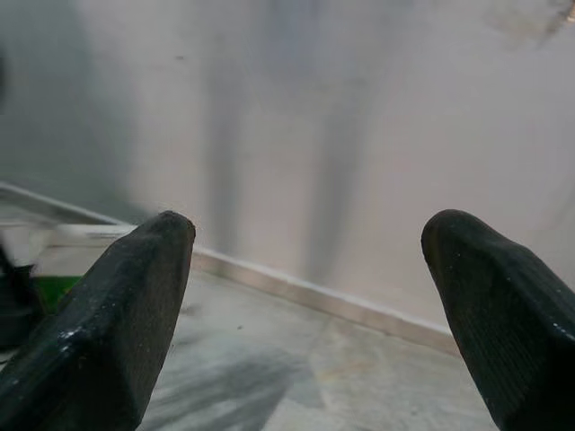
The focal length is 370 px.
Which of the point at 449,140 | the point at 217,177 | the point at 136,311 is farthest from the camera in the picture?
the point at 217,177

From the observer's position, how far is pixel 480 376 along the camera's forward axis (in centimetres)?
7.5

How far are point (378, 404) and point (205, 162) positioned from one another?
0.74 m

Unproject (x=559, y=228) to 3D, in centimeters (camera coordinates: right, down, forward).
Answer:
(58.8, 3.9, 78.5)

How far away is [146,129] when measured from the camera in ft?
3.10

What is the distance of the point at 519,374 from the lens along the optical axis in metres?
0.06

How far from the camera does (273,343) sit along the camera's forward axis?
0.99 m

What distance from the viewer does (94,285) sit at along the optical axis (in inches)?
2.46

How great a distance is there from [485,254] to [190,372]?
3.116 ft

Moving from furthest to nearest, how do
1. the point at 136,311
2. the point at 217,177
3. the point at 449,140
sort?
the point at 217,177, the point at 449,140, the point at 136,311

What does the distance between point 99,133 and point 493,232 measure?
1101 millimetres

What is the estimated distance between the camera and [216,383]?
88.1 centimetres

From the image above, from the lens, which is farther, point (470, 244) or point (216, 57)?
point (216, 57)

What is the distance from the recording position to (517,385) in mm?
64

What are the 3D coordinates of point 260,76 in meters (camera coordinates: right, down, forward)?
(-0.059, -0.297, 0.812)

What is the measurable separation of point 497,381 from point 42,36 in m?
1.14

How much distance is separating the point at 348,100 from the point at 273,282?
1.864 ft

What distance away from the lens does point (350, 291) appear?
40.32 inches

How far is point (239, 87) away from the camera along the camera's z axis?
829 millimetres

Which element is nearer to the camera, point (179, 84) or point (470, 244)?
point (470, 244)

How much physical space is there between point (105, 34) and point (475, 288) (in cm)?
99.2

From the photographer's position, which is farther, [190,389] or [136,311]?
[190,389]

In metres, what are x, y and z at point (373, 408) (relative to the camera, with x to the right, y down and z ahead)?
(0.208, 0.477, 0.876)
